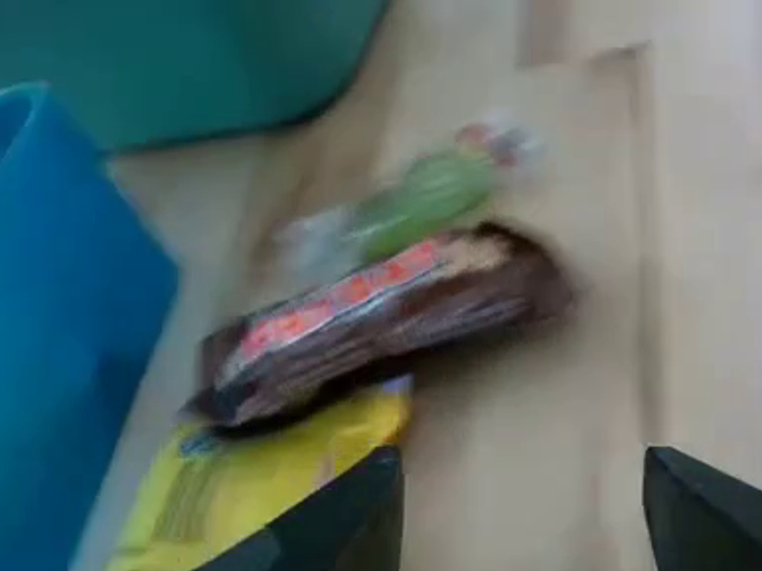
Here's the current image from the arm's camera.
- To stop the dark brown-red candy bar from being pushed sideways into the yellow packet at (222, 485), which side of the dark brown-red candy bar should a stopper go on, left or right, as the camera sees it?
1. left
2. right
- 1
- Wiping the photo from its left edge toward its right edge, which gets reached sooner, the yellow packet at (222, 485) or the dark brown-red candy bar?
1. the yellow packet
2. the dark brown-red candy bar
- 1
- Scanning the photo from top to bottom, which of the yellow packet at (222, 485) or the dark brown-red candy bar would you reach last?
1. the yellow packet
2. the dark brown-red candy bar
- 1
